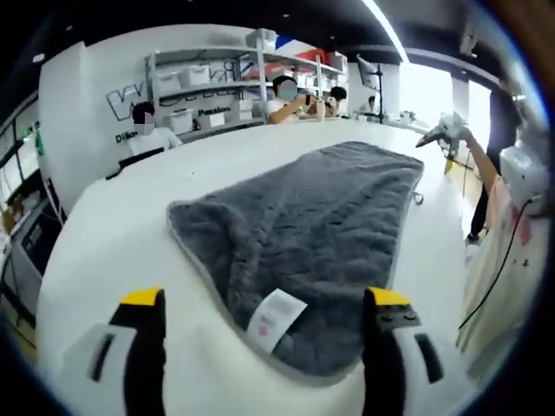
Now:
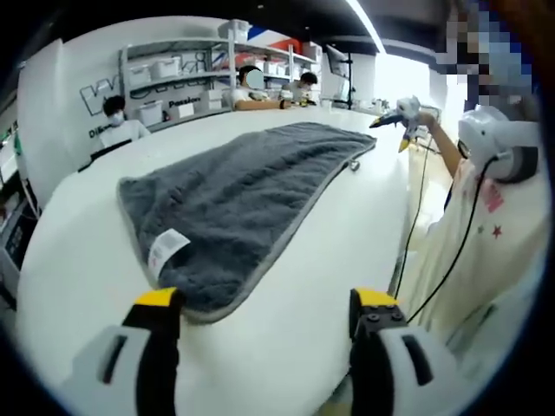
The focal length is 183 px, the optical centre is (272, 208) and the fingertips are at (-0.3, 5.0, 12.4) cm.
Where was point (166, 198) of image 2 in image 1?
[251, 241]
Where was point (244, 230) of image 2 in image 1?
[352, 284]
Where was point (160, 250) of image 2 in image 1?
[272, 317]
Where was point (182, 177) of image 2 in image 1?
[262, 212]
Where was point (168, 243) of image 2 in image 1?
[281, 309]
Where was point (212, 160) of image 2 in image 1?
[282, 188]
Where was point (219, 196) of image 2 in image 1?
[312, 239]
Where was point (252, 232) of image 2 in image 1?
[361, 286]
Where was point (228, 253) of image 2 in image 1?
[347, 313]
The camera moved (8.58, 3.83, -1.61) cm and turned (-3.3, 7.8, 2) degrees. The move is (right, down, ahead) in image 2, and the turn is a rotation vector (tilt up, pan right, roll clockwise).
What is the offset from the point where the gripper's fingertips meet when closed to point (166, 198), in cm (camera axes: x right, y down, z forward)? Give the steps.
In image 1: (251, 241)
Lens distortion: too large to triangulate
Depth ≈ 19.9 cm
Right of the camera ≈ -13.1 cm
Down from the camera ≈ -1.2 cm
From the fingertips = (right, down, depth) − fingertips = (-13.1, -1.2, 19.9) − (-0.3, 5.0, 12.4) = (-12.8, -6.2, 7.5) cm
Would the fingertips close on that exact spot? no
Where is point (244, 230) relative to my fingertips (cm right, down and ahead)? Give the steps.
In image 1: (352, 284)
Lens distortion: too large to triangulate
Depth ≈ 17.9 cm
Right of the camera ≈ -2.7 cm
Down from the camera ≈ 2.3 cm
From the fingertips = (right, down, depth) − fingertips = (-2.7, 2.3, 17.9) − (-0.3, 5.0, 12.4) = (-2.4, -2.7, 5.5) cm
Would the fingertips close on that exact spot? no
